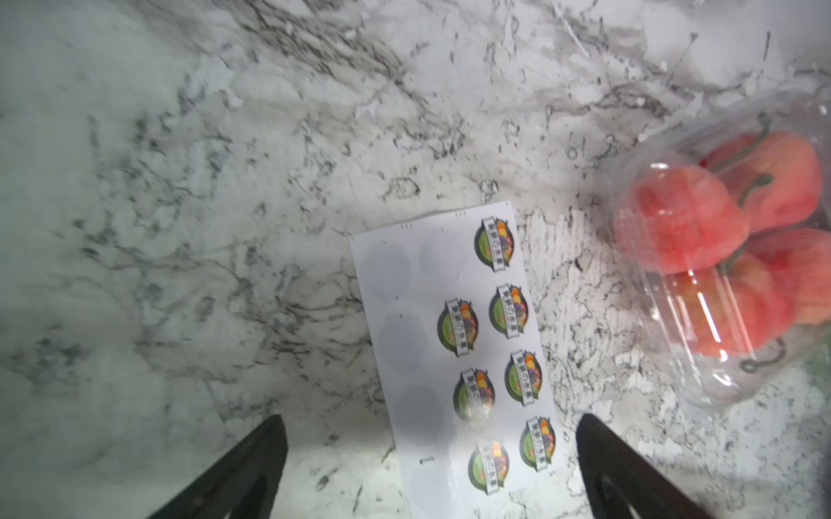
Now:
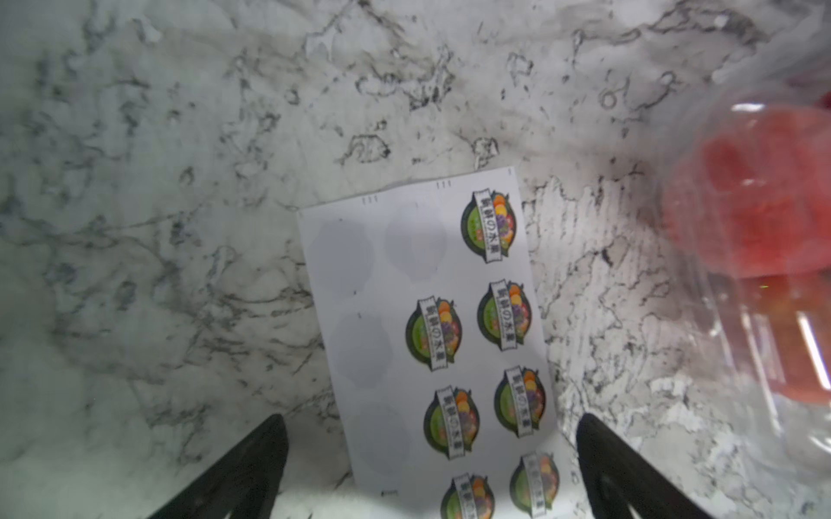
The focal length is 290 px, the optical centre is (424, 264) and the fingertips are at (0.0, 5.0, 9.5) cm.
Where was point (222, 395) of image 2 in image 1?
[286, 389]
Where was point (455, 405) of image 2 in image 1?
[476, 382]
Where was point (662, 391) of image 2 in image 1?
[623, 363]
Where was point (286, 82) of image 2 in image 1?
[340, 138]
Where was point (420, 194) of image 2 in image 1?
[443, 221]
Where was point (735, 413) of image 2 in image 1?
[672, 372]
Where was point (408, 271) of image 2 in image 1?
[437, 279]
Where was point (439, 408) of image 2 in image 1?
[464, 386]
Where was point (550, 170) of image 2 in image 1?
[535, 203]
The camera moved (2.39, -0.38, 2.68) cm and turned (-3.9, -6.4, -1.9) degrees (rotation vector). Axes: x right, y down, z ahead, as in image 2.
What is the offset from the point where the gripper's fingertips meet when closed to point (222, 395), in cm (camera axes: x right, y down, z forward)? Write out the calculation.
Same point in image 1: (286, 389)
Lens distortion: small
Corrected for the turn = (286, 389) rotated by (3.9, 6.4, 1.9) degrees = (323, 357)
Disparity in x = 323 - 222 = 101 px
Pixels from centre = 323 - 424 = -101 px
Depth = (focal length · move right - pixels from centre · move ahead) / disparity = (290 · 2.39 - (-101) · 2.68) / 101 = (693.1 - (-270.68)) / 101 = 963.78 / 101 = 9.5 cm
Right of the camera ≈ -6.7 cm
Down from the camera ≈ 4.0 cm
Offset = (right, down, depth) - fingertips = (-6.7, 4.0, 9.5) - (0.0, 5.0, 9.5) = (-6.7, -1.0, 0.0) cm
Between the fingers? no
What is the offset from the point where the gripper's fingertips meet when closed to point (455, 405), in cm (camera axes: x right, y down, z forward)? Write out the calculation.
Same point in image 1: (476, 382)
Lens distortion: small
Corrected for the turn = (476, 382) rotated by (3.9, 6.4, 1.9) degrees = (505, 364)
Disparity in x = 505 - 455 = 50 px
Pixels from centre = 505 - 424 = 81 px
Depth = (focal length · move right - pixels from centre · move ahead) / disparity = (290 · 2.39 - 81 · 2.68) / 50 = (693.1 - 217.08) / 50 = 476.02 / 50 = 9.5 cm
Right of the camera ≈ 1.0 cm
Down from the camera ≈ 4.3 cm
Offset = (right, down, depth) - fingertips = (1.0, 4.3, 9.5) - (0.0, 5.0, 9.5) = (1.0, -0.7, 0.0) cm
Between the fingers? yes
